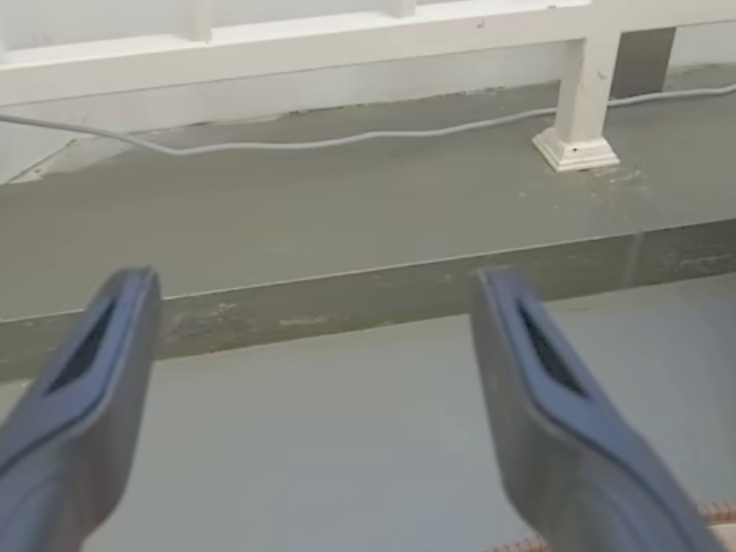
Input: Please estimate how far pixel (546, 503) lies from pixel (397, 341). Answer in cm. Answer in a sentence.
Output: Measured point to point, pixel (546, 503) and pixel (397, 341) are 69.1 centimetres apart.
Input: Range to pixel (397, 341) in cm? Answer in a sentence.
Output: The image puts pixel (397, 341) at a depth of 77.5 centimetres.
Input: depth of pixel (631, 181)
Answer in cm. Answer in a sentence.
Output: In this image, the depth of pixel (631, 181) is roughly 86.5 centimetres.
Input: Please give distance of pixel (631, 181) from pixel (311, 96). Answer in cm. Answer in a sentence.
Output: The vector from pixel (631, 181) to pixel (311, 96) has a length of 40.8 centimetres.
